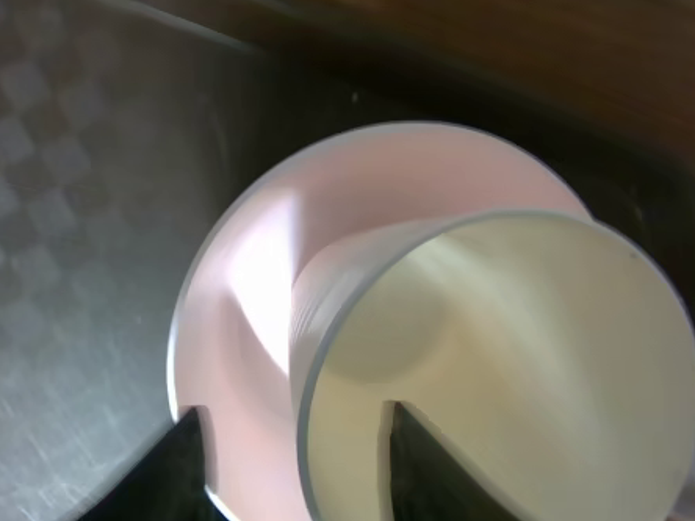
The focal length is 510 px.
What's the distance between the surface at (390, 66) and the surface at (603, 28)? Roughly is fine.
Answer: 78 millimetres
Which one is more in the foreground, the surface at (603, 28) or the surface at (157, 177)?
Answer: The surface at (157, 177)
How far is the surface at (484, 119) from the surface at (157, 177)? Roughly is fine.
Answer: 113 millimetres
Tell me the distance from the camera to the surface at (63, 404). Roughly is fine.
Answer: 158 millimetres
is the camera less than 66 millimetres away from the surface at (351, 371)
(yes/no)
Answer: No
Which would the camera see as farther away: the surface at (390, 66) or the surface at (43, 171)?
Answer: The surface at (390, 66)
